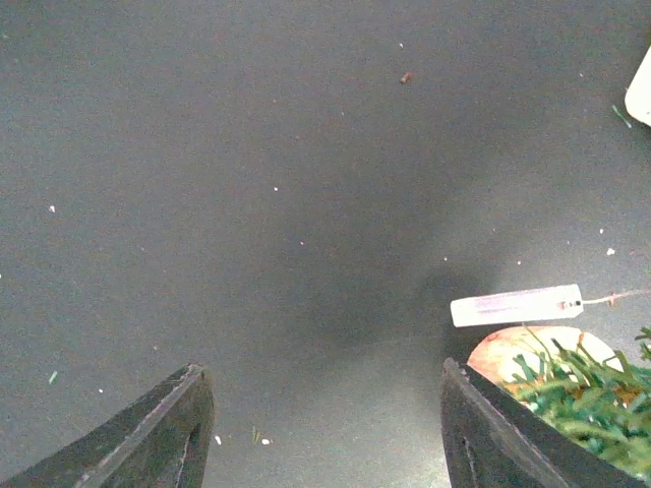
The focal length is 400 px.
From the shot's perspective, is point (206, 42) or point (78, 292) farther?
point (206, 42)

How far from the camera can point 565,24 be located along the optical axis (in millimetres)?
363

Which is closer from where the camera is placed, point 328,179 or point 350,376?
point 350,376

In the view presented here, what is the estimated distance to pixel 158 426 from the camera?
0.067 meters

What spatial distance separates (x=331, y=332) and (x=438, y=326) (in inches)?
3.18

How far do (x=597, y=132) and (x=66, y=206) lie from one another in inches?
17.14

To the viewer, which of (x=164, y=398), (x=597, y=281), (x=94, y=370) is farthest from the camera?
(x=597, y=281)

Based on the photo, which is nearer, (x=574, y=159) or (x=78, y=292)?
(x=78, y=292)

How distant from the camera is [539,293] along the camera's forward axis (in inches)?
10.34

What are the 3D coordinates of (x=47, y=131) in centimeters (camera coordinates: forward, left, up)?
(30.2, 21.4, 8.8)

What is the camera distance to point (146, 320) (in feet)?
0.918

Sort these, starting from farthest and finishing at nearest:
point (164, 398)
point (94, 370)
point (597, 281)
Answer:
point (597, 281), point (94, 370), point (164, 398)

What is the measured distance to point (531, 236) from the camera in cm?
31.9

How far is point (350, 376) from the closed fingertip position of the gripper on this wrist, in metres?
0.198

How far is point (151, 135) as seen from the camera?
1.010 feet

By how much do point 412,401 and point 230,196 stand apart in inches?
7.91

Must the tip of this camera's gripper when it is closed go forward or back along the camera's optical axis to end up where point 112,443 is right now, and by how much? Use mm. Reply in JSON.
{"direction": "back", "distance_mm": 38}

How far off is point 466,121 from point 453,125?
1.3 centimetres

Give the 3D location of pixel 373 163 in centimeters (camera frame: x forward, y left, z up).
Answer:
(31.9, -3.7, 6.7)

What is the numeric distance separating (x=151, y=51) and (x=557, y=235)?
36.2 cm

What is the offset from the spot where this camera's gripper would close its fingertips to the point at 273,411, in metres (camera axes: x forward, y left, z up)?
(0.179, 0.038, -0.080)

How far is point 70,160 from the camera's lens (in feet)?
0.980

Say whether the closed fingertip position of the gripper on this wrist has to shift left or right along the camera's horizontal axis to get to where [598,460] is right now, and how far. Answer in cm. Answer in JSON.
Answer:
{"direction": "right", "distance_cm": 3.6}

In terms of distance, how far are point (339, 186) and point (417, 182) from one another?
0.207ft

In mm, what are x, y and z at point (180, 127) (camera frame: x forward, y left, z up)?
(311, 115, 93)

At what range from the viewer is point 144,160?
303mm

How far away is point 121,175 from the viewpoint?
0.300 meters
